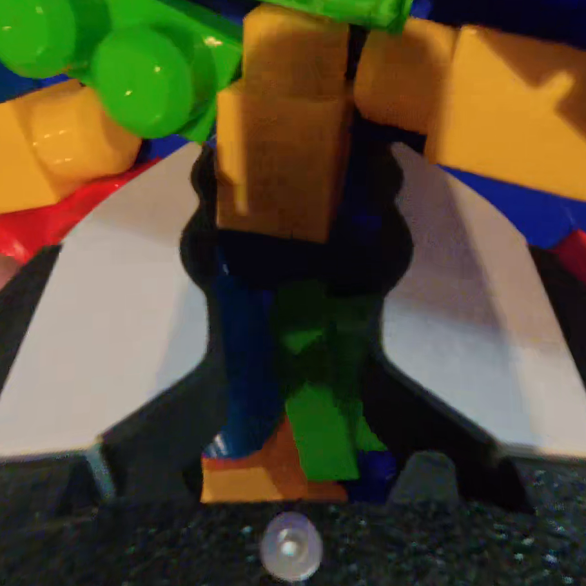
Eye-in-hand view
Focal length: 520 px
[INFO] proximity winner pixel (54,159) vs the orange block at (281,146): The orange block at (281,146)
[INFO] depth of pixel (235,425): 14.1 cm
[INFO] pixel (166,394) camera depth: 7.0 cm
